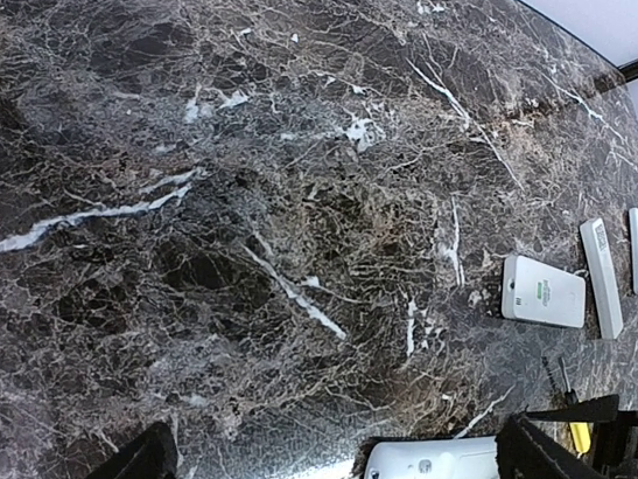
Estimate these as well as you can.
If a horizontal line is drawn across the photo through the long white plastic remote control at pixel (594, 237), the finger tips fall below it.
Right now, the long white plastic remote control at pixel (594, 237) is 0.429 meters from the gripper tips.
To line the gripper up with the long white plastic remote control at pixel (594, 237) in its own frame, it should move 0.301 meters right and 0.076 meters down.
